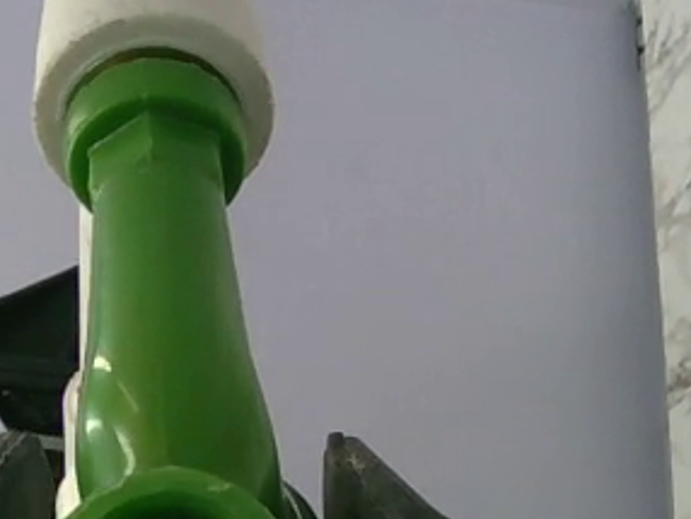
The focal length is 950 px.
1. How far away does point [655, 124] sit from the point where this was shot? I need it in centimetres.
Roughly 80.9 centimetres.
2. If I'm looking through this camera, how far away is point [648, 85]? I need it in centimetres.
Point [648, 85] sits about 83.2 centimetres away.
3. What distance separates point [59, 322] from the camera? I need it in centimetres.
I'd estimate 31.9 centimetres.
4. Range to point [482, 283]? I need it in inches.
31.7 inches from the camera.
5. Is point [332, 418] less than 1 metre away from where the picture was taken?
yes
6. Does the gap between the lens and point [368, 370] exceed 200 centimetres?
no
